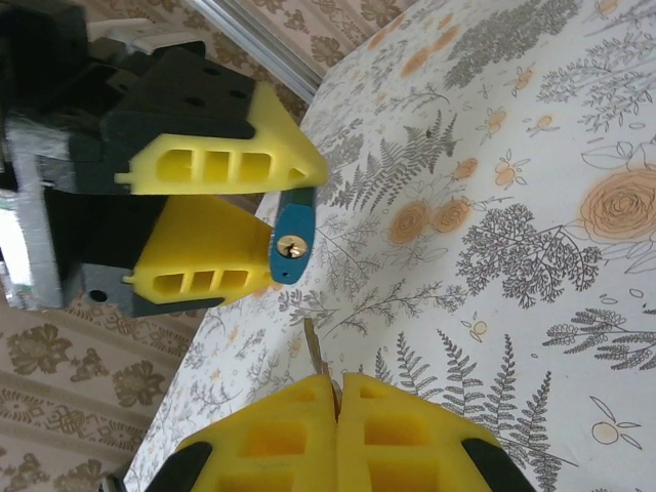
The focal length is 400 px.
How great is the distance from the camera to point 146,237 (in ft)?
0.474

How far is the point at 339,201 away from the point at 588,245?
10.24 inches

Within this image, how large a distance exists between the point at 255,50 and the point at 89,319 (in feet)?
1.739

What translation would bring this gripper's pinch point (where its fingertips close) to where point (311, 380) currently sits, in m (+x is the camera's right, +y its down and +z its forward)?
(-0.005, -0.006, -0.007)

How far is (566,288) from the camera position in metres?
0.188

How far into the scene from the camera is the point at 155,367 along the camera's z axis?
1.969 feet

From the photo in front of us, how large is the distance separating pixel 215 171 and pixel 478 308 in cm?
16.4

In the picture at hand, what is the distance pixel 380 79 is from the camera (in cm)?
50.8

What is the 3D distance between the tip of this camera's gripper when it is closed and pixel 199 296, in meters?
0.079

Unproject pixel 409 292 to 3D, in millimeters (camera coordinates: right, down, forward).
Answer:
(53, 32, 270)

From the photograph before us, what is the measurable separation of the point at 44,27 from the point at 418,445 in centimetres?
12.9

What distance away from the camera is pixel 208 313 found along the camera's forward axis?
0.560 metres

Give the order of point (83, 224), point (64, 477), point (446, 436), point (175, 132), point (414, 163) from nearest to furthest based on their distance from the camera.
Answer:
point (446, 436) → point (175, 132) → point (83, 224) → point (414, 163) → point (64, 477)

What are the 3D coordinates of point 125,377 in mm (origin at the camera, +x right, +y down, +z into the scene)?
(-298, 192, 576)

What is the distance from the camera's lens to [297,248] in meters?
0.142

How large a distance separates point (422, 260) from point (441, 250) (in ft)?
0.052

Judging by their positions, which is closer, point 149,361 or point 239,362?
point 239,362

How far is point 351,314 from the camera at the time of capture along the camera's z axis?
308 mm

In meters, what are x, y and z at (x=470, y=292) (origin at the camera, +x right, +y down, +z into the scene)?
(0.081, 0.027, 0.230)

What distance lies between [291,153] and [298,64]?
0.704m

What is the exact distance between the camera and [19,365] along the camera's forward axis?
509 mm

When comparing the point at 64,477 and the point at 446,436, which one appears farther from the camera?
the point at 64,477

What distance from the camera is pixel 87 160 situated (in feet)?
0.333

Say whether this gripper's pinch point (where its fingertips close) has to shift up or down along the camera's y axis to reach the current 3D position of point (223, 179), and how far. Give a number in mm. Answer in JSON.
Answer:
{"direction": "up", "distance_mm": 56}

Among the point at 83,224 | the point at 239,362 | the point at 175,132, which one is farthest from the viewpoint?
the point at 239,362

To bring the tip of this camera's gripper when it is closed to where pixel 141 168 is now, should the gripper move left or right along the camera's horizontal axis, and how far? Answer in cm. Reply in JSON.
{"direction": "left", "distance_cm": 5.3}

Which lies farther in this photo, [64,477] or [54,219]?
[64,477]
